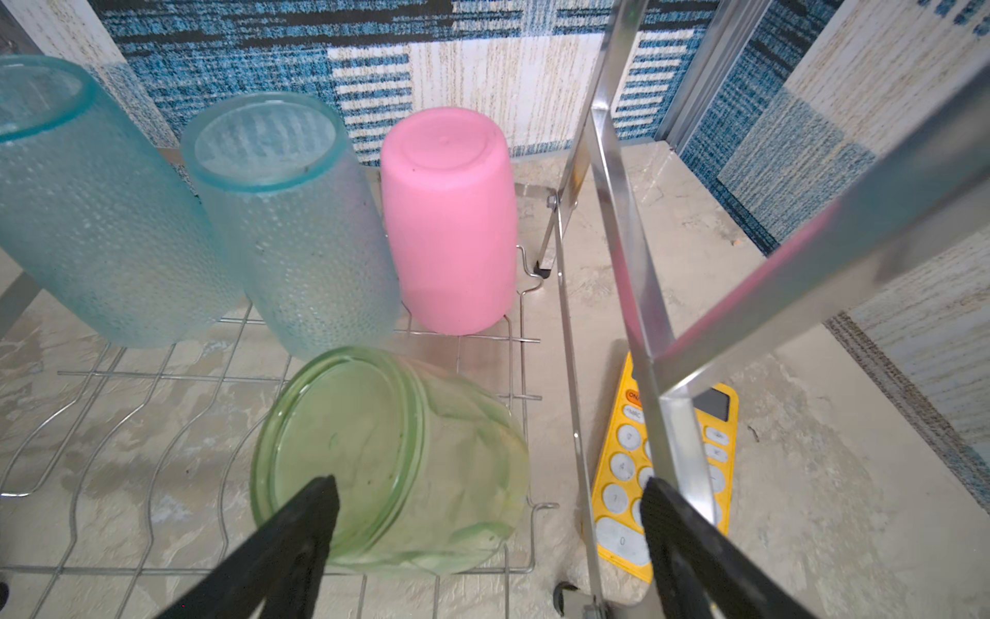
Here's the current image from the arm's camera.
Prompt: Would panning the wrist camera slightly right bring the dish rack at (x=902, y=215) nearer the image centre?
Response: yes

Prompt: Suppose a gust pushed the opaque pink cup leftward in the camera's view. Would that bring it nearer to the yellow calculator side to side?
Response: no

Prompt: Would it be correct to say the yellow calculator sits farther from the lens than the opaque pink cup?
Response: yes

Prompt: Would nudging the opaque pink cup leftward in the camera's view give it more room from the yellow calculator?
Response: yes

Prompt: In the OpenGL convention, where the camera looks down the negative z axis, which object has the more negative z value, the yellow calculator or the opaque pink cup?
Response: the yellow calculator

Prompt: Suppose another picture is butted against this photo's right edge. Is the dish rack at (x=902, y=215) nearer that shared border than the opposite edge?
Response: yes

